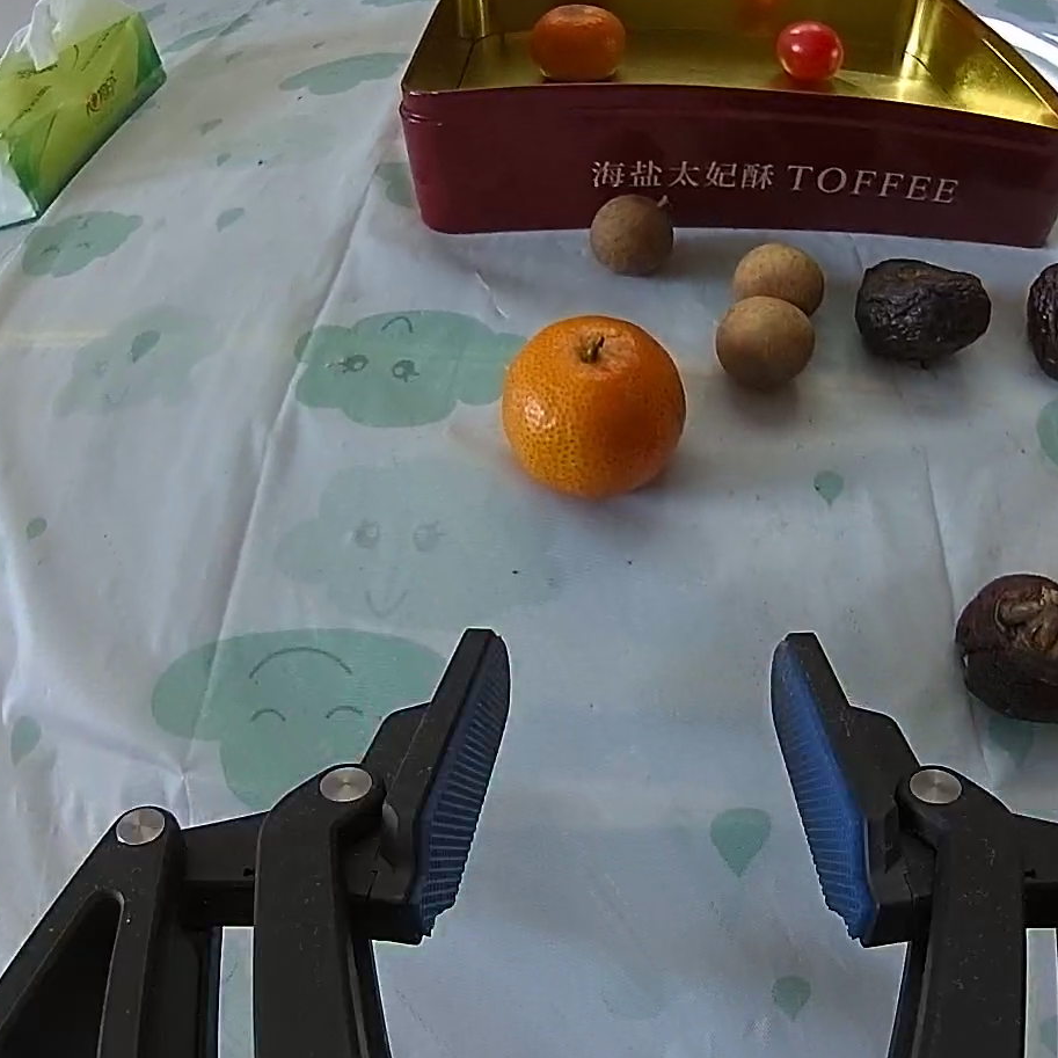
the orange near column 590, row 392 est. width	4 centimetres
the orange near column 590, row 392 to the dark wrinkled fruit near column 1028, row 642 dist	10 centimetres
depth to the dark wrinkled fruit near column 1028, row 642	13 centimetres
